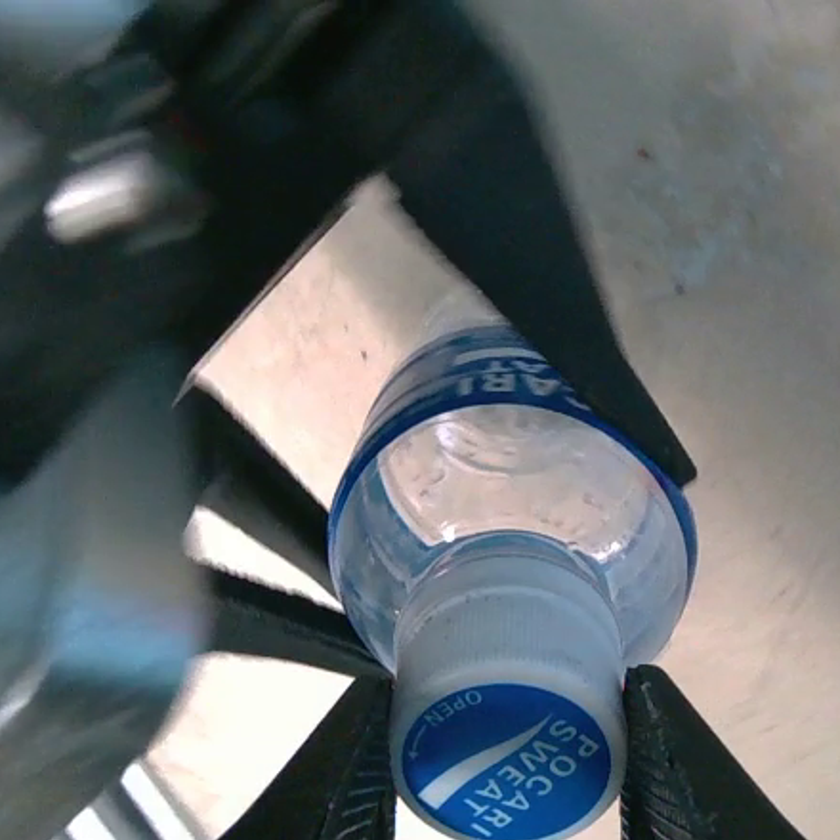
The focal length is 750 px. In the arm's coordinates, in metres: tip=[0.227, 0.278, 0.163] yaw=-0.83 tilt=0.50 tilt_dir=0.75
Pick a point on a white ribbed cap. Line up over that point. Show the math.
White ribbed cap: pixel (548, 772)
Spot straight below the gripper: (515, 559)
Offset right in the picture ≈ 0.004 m
Offset up in the picture ≈ 0.003 m
Picture right, in the arm's axes = (cos(yaw), sin(yaw)) = (cos(-0.83), sin(-0.83)) = (0.675, -0.738)
Picture up, in the arm's axes = (-sin(yaw), cos(yaw)) = (0.738, 0.675)
Move = offset right * picture right + offset up * picture up = 0.004 * (0.675, -0.738) + 0.003 * (0.738, 0.675) = (0.005, -0.001) m
Target = tip + move = (0.227, 0.278) + (0.005, -0.001) = (0.232, 0.277) m
Distance to move = sqrt(0.005^2 + (-0.001)^2) = 0.005 m
Already lined up (within 0.02 m)? 0.005 < 0.02, so yes
